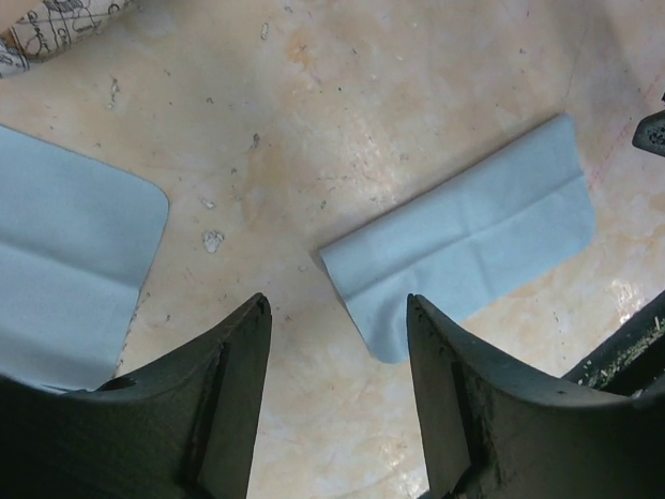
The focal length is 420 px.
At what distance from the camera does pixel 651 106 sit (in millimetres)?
214

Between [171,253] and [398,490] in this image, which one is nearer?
[171,253]

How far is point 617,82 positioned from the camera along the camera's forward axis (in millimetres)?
207

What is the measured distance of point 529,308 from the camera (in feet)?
0.693

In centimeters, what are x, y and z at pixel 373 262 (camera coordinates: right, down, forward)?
(1.8, 0.6, 18.6)

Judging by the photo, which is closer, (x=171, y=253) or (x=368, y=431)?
(x=171, y=253)

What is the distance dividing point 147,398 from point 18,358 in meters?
0.133

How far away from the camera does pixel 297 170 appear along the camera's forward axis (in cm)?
17.4

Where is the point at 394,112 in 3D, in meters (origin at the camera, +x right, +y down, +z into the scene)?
(0.027, -0.059, 0.181)

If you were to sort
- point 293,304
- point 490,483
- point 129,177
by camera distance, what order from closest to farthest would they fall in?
point 490,483
point 129,177
point 293,304

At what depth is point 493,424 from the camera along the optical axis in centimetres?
6.5

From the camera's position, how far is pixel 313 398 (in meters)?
0.189

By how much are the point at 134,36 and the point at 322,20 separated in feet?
0.237

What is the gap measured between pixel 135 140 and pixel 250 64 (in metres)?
0.053

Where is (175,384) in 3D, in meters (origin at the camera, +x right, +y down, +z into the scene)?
(-0.028, 0.024, 0.073)

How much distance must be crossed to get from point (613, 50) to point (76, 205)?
253 millimetres

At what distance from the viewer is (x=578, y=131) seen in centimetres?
20.5

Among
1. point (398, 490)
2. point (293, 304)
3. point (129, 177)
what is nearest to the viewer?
point (129, 177)

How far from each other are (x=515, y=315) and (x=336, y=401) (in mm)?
99

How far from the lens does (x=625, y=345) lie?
0.828 ft

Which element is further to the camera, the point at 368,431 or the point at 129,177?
the point at 368,431

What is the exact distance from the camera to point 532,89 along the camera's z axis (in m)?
0.196

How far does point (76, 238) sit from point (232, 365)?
0.098 m
